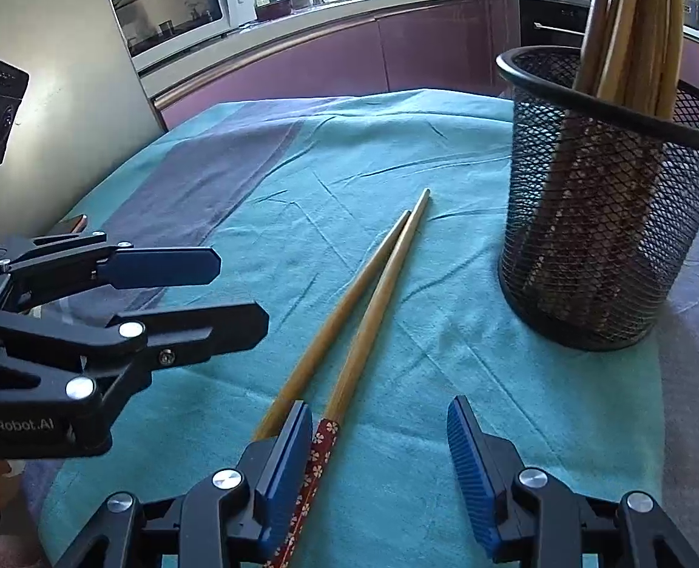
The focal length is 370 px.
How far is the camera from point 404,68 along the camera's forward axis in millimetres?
1070

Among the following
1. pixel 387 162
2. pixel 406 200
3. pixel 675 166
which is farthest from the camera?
pixel 387 162

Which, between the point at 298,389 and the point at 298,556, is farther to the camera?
the point at 298,389

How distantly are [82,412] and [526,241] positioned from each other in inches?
5.48

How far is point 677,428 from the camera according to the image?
0.085m

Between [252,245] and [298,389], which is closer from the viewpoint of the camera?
[298,389]

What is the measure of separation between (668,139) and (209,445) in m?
0.170

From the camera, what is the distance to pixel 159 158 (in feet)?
1.124

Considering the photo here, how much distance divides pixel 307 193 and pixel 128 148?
15.73 inches

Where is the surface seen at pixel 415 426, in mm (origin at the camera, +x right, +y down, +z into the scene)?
(21, 47, 115)

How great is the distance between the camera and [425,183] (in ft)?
0.678

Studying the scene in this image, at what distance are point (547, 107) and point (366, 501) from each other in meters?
0.126

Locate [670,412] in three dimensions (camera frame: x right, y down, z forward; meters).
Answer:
(0.114, 0.043, 0.090)

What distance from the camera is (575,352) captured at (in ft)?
0.390

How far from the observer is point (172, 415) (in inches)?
5.33

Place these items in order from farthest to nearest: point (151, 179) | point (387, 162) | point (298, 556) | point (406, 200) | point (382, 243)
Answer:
point (151, 179), point (387, 162), point (406, 200), point (382, 243), point (298, 556)

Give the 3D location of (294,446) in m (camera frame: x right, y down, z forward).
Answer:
(-0.015, 0.043, 0.093)

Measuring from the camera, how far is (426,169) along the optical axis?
21.7 centimetres

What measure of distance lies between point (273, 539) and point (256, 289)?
0.124m

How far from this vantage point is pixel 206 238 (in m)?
0.214

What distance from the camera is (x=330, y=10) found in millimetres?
728

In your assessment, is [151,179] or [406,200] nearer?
[406,200]
